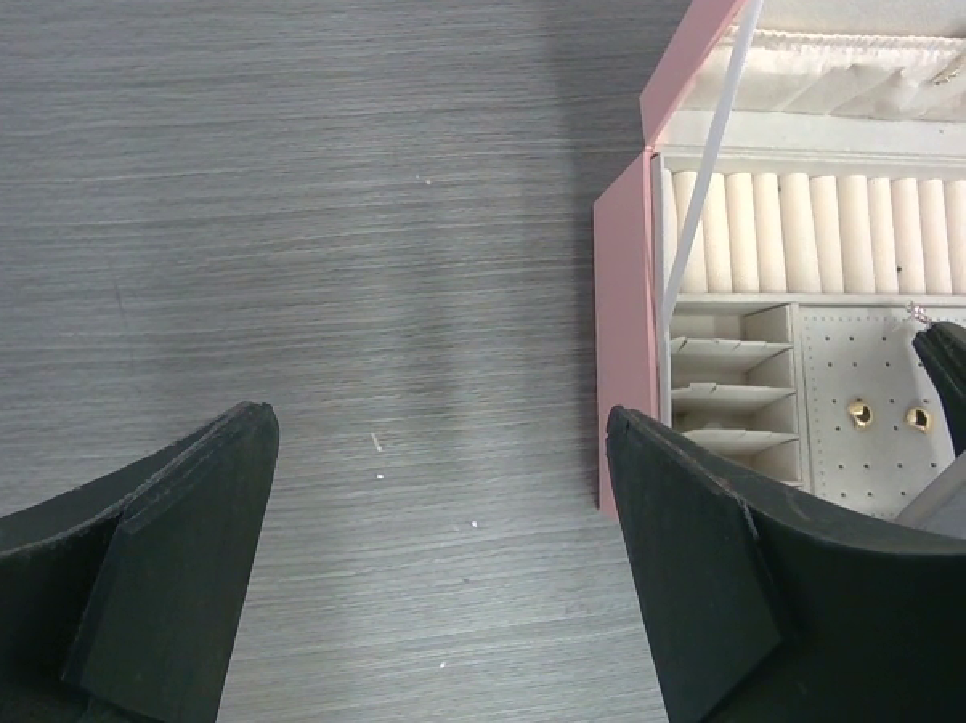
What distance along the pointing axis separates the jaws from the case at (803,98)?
6.8 in.

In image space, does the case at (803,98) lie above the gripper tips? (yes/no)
Yes.

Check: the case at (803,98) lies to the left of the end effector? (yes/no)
No.

